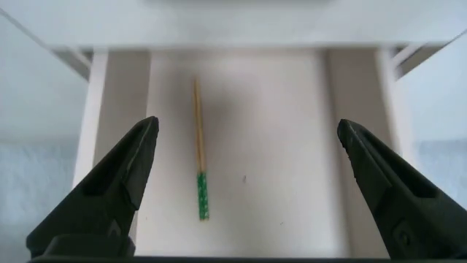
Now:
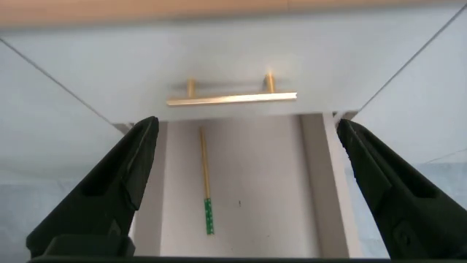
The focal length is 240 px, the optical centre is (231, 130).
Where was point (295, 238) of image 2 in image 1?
[317, 226]
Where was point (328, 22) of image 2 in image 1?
out of view
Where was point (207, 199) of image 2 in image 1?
[201, 174]
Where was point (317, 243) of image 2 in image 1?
[345, 233]
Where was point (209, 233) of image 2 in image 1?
[202, 218]
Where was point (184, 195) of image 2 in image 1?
[170, 167]
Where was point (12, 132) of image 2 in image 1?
out of view
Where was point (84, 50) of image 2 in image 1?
out of view
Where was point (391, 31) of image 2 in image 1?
out of view
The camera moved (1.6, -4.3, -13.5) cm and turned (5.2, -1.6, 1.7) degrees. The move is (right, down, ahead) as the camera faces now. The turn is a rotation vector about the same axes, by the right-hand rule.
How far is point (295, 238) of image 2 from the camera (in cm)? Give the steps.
In image 1: (317, 226)
Lens distortion: small
With the camera's turn undone = (317, 226) rotated by (-5.2, 1.6, -1.7) degrees = (332, 251)
Disparity in x = 332 - 295 = 37 px
Pixels from centre = 332 - 231 = 101 px
Depth = (focal length · move right - pixels from centre · move ahead) / disparity = (240 · 1.6 - 101 · (-13.5)) / 37 = (384 - (-1363.5)) / 37 = 1747.5 / 37 = 47.2 cm
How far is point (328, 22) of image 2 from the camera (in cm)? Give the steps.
In image 1: out of view, so can't triangulate
Depth ≈ 23.2 cm
